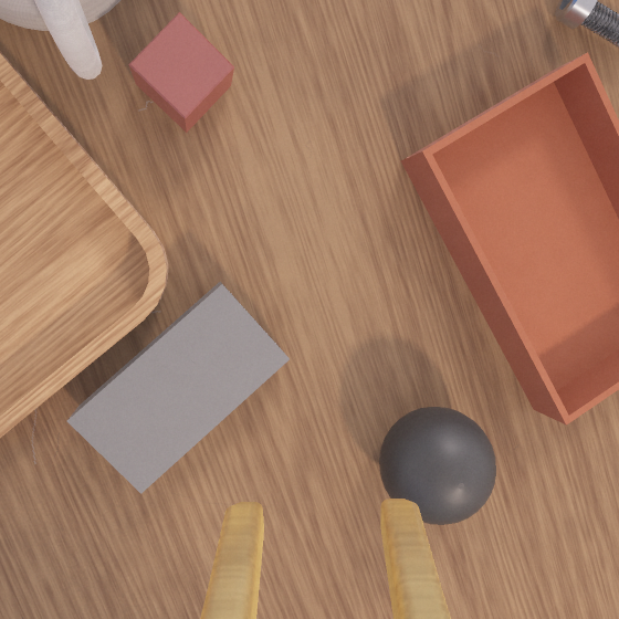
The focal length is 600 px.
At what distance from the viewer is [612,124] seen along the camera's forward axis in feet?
0.890

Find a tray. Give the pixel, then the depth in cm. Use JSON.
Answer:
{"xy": [537, 231], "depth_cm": 29.6}

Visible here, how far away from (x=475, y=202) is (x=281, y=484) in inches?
6.50

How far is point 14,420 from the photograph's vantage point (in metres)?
0.244

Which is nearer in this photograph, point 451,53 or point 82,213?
point 82,213

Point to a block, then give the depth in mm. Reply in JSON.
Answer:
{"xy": [178, 388], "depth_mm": 249}

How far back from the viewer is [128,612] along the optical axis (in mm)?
280

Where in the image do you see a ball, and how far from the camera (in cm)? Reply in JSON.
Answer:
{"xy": [439, 464], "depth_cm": 24.8}

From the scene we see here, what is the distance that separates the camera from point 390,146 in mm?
282

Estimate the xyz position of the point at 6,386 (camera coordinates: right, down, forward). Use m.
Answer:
(-0.131, 0.033, 0.258)

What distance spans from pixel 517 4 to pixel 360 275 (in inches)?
5.92

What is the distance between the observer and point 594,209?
301 mm

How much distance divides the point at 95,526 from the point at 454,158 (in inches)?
9.43

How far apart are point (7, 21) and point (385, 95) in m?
0.165

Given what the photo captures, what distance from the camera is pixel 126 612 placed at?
11.01 inches

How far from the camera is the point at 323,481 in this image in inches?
11.47

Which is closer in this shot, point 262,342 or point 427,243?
point 262,342

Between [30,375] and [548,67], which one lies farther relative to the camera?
[548,67]

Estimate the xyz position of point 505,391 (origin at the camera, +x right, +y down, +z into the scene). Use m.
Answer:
(0.100, 0.042, 0.305)

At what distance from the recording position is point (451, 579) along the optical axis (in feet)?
1.013

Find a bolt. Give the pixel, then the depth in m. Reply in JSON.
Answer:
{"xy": [589, 18], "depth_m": 0.281}
